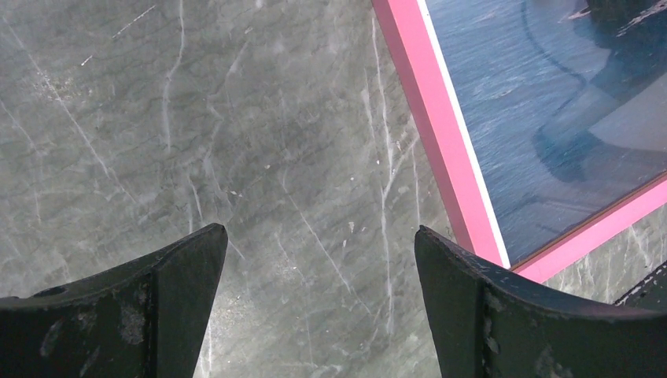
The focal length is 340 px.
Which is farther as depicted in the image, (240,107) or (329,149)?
(329,149)

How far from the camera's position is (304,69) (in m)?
0.22

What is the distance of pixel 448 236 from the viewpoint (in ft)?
0.89

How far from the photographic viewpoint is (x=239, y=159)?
0.695ft

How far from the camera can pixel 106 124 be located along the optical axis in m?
0.19

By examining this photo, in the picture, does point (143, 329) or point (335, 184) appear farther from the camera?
point (335, 184)

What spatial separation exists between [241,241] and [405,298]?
0.13 m

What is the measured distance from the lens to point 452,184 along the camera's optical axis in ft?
0.82

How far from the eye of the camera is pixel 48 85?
17.6 cm

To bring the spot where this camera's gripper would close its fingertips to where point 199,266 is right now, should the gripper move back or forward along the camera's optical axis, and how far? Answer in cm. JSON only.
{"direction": "back", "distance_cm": 2.9}

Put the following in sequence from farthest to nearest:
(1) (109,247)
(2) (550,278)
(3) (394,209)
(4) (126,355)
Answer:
(2) (550,278) → (3) (394,209) → (1) (109,247) → (4) (126,355)

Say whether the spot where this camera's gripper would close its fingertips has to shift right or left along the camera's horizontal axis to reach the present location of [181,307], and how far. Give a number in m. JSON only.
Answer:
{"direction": "left", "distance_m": 0.041}

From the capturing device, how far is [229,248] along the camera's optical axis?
214mm

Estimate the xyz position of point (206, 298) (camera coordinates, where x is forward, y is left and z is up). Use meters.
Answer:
(0.126, 0.047, -0.040)

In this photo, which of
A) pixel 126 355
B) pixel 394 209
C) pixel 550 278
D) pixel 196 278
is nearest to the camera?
pixel 126 355

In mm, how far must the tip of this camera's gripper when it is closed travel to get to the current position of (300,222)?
81

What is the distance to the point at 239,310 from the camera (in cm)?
22.0

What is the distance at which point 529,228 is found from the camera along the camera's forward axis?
11.41 inches

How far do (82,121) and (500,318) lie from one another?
0.21m

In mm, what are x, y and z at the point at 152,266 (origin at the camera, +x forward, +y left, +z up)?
(95, 50, -21)

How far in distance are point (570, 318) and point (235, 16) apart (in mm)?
219

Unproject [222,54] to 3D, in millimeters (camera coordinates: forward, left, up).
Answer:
(203, 66, 82)

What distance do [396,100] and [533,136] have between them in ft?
0.42

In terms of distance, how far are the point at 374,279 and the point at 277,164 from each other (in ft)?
0.36

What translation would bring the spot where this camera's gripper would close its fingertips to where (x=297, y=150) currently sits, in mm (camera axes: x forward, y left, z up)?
(75, 17, 44)

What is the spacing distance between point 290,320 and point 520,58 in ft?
0.89
